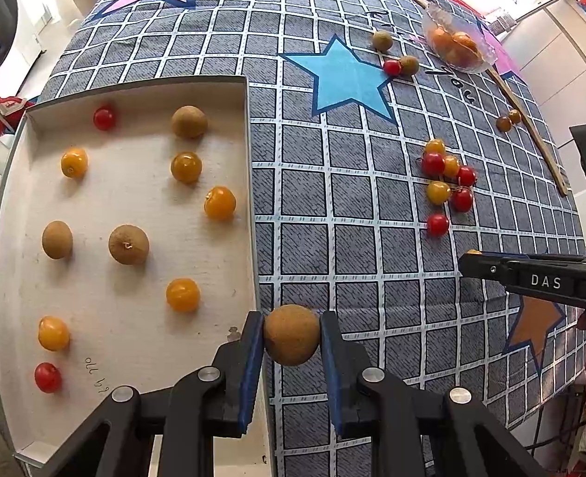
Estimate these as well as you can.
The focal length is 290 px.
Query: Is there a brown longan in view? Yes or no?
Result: Yes
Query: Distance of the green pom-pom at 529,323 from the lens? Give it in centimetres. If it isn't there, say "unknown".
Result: unknown
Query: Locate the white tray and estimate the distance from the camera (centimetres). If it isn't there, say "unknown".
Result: 127,189, 18.7 centimetres
